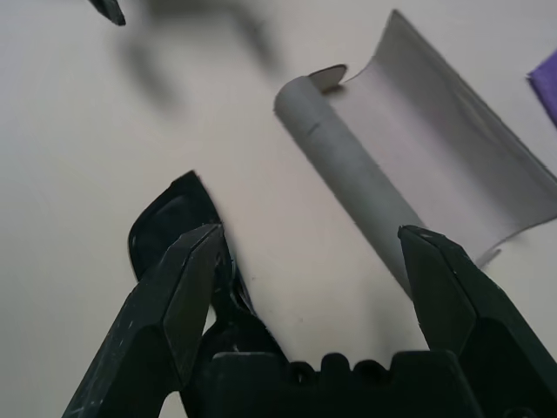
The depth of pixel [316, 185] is 0.208 m.
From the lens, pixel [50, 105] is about 0.199 m away.
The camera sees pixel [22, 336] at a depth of 0.153 m.
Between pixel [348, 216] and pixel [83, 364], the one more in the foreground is pixel [83, 364].
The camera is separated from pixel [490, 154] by 0.198 m.
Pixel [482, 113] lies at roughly 0.190 m from the camera.
